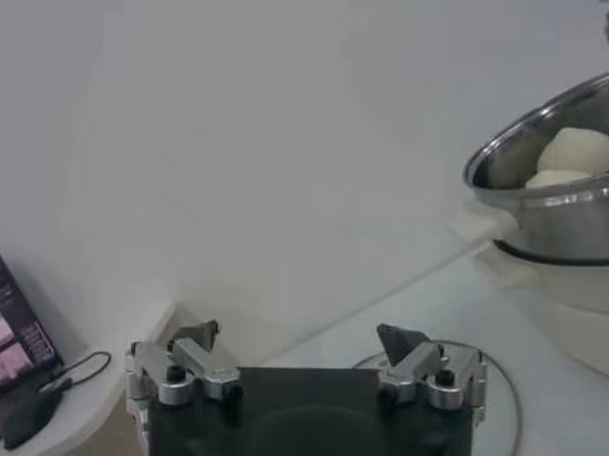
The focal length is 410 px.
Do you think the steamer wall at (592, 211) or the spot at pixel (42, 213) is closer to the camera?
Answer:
The steamer wall at (592, 211).
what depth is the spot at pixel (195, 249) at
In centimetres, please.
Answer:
74.9 centimetres.
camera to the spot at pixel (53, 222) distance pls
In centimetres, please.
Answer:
73.7 centimetres.
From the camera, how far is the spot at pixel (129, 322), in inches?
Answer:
30.9 inches.
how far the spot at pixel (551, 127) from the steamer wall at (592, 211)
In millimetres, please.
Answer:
227 millimetres.
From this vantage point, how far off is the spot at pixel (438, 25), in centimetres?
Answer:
65.2 centimetres.
